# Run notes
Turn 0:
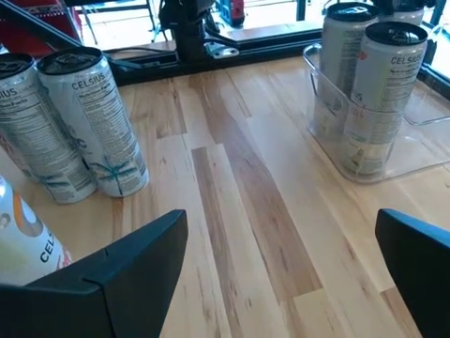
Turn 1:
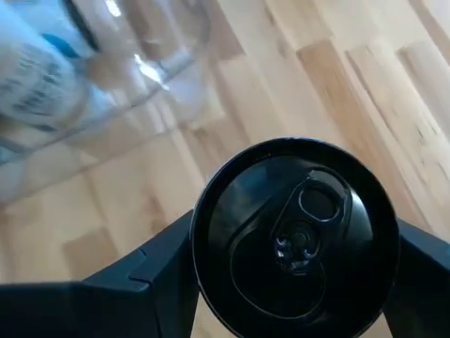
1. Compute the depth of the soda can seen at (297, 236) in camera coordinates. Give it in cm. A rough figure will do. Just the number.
8
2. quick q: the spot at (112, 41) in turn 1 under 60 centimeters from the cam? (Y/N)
Y.
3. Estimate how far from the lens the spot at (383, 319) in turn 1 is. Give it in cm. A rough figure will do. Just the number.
24
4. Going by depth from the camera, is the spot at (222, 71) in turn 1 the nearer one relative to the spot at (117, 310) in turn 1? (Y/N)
N.
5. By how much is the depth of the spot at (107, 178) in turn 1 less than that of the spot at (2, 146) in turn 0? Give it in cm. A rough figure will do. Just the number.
7
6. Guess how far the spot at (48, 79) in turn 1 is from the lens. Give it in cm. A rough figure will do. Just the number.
21
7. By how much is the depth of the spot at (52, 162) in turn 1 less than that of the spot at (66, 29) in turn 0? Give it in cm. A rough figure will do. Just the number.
171
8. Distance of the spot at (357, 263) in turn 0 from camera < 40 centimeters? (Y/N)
Y.
